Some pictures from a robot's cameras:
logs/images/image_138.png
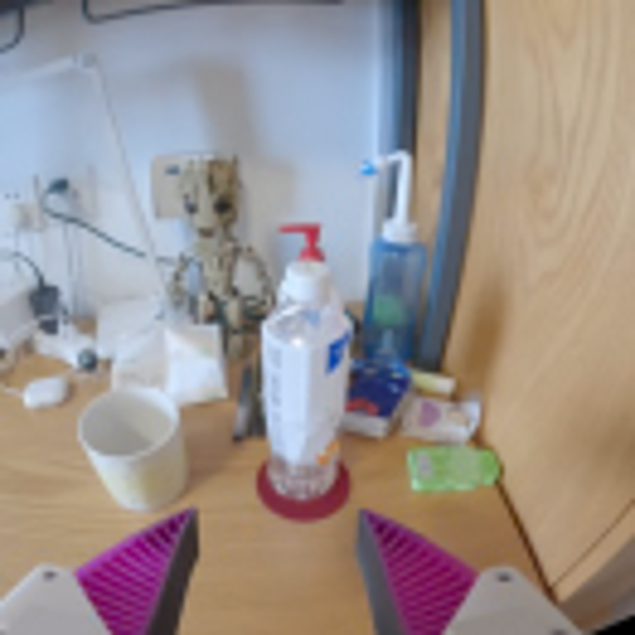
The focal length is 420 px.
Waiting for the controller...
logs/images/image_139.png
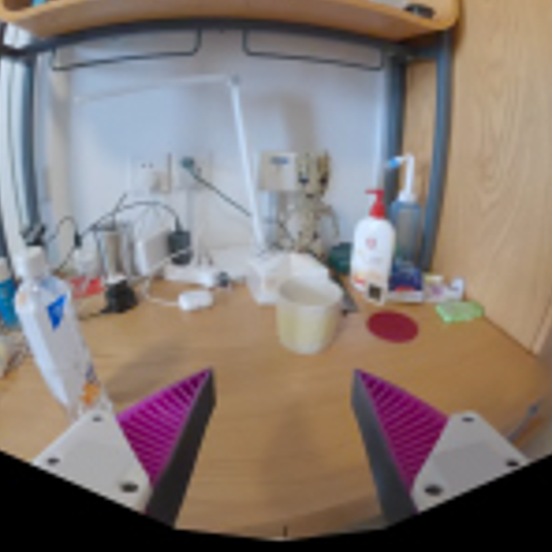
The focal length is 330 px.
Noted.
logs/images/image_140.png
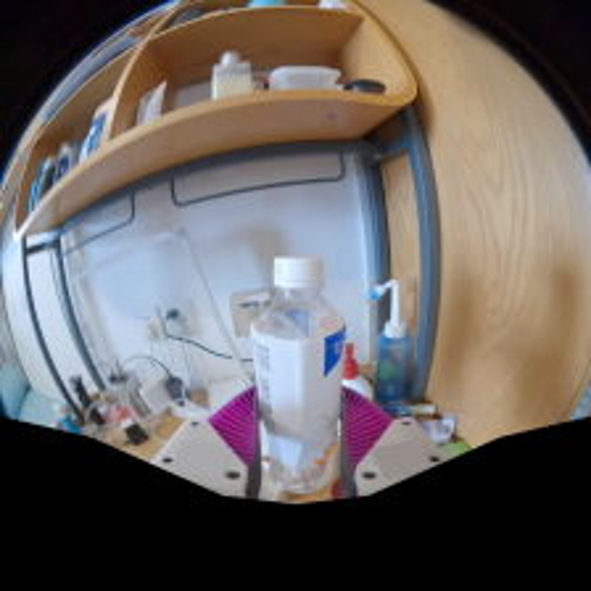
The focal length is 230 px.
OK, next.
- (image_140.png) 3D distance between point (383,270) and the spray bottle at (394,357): 19cm
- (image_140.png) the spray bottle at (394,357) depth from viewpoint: 36cm
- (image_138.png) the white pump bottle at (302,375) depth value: 28cm
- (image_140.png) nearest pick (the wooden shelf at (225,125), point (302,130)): The wooden shelf at (225,125)
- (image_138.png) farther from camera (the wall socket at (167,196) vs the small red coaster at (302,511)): The wall socket
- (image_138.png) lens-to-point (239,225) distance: 59cm
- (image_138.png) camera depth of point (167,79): 47cm
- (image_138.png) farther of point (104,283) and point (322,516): Point (104,283)
